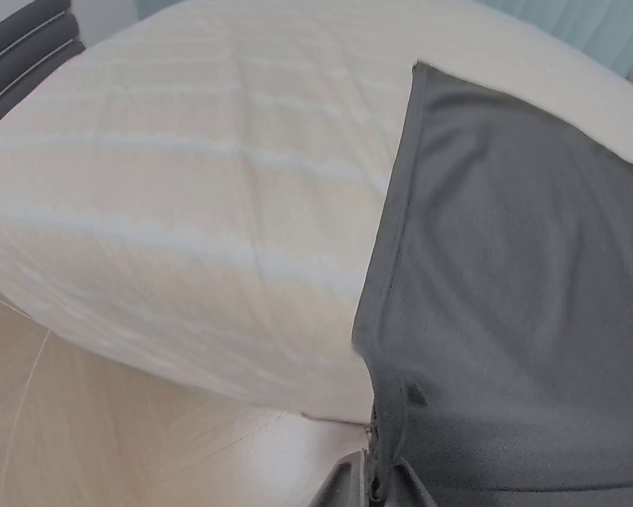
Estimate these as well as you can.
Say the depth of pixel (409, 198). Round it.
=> The depth is 19 cm.
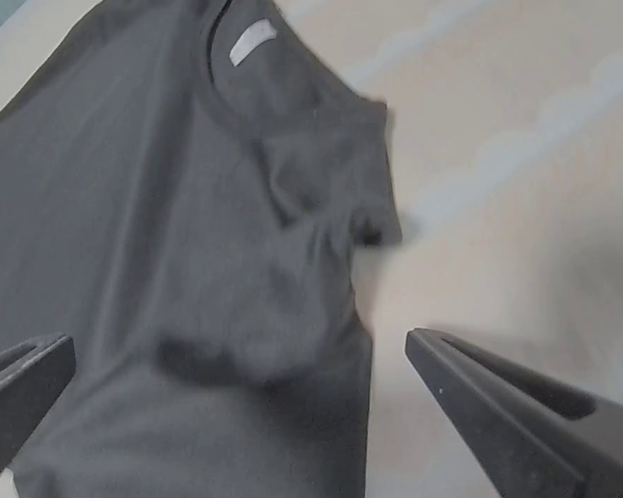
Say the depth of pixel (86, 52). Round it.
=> The depth is 29 cm.
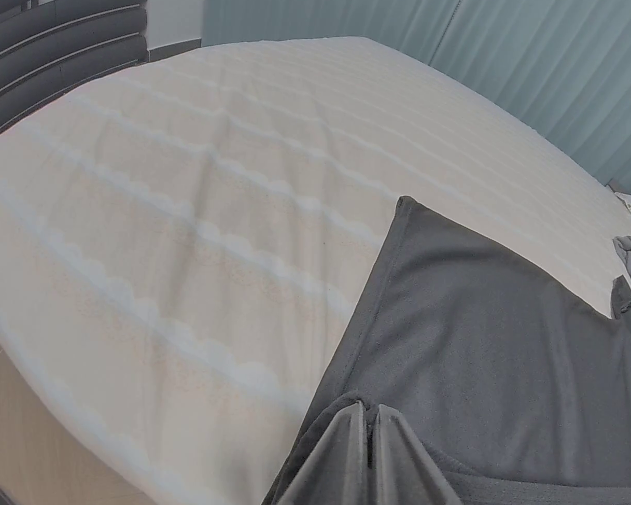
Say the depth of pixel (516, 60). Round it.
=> The depth is 98 cm.
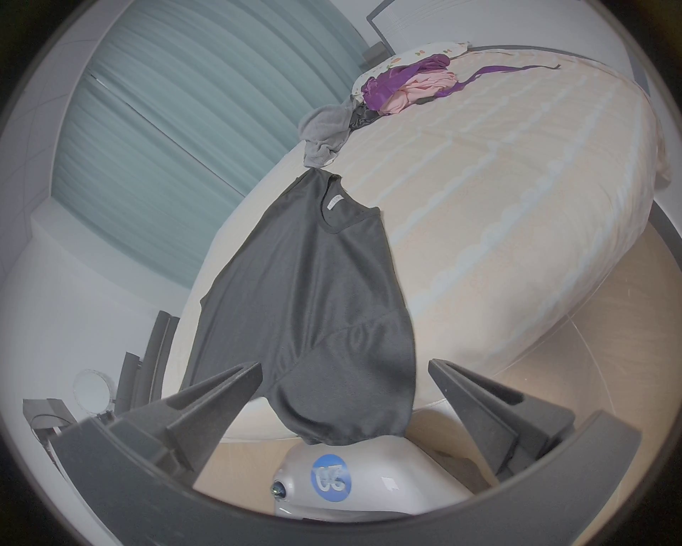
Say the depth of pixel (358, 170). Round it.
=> The depth is 32 cm.
